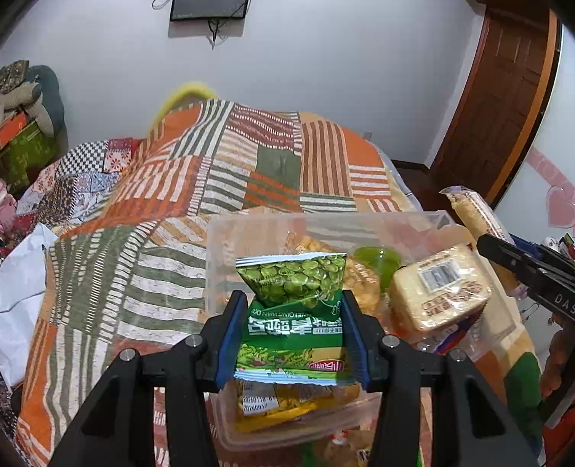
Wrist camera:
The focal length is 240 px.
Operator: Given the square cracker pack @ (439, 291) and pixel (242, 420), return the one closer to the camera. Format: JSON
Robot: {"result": "pixel (242, 420)"}
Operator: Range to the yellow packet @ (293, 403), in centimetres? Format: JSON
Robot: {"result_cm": 11.7}
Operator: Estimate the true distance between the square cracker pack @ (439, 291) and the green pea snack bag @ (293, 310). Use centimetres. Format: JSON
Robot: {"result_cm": 10.8}
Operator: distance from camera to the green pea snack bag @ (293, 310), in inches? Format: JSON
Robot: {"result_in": 4.2}
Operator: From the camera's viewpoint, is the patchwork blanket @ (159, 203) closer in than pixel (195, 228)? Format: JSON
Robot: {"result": false}
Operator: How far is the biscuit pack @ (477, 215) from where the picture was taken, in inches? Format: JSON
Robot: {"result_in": 5.7}
